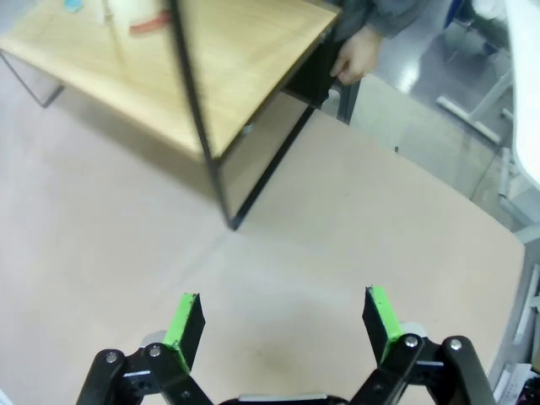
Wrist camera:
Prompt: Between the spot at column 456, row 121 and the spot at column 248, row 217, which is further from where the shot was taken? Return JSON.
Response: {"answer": "spot at column 456, row 121"}

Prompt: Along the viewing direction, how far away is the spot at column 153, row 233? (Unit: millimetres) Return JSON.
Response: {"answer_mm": 341}

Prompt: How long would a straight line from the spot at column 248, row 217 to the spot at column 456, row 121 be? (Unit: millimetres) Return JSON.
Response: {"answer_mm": 1680}

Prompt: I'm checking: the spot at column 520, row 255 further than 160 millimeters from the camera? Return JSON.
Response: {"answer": true}

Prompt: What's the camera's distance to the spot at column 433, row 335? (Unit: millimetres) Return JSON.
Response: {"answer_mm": 312}

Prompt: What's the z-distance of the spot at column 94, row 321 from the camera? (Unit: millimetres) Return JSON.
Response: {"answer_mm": 304}

